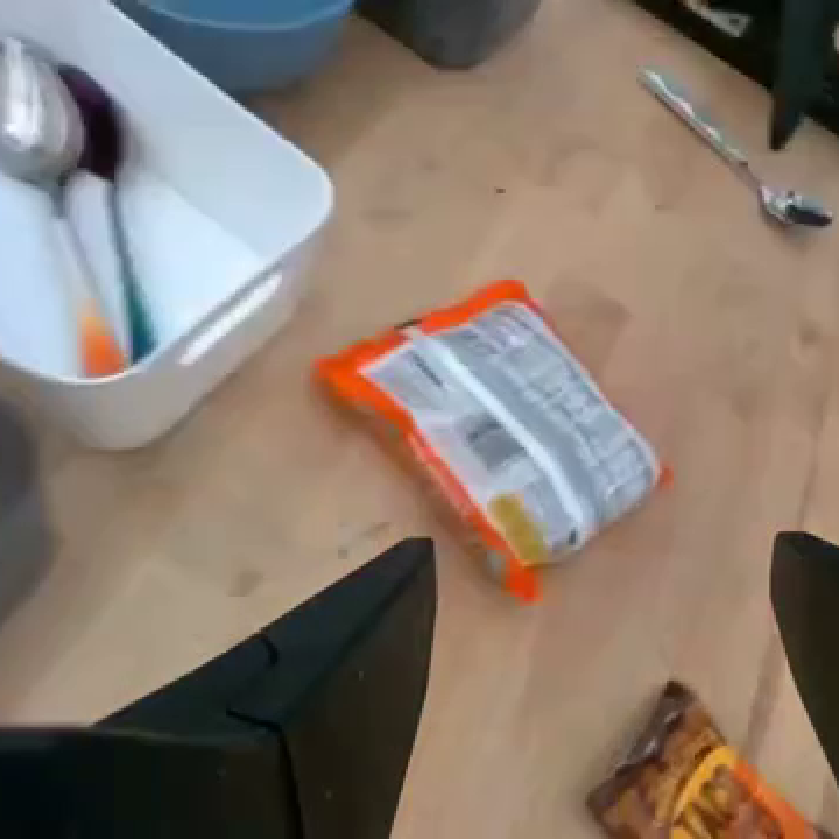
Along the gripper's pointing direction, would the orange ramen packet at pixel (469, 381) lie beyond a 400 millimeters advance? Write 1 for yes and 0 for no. 0
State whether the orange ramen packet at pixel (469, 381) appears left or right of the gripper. Left
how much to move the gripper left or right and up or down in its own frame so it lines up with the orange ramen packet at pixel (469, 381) Left: 40 millimeters and down: 46 millimeters
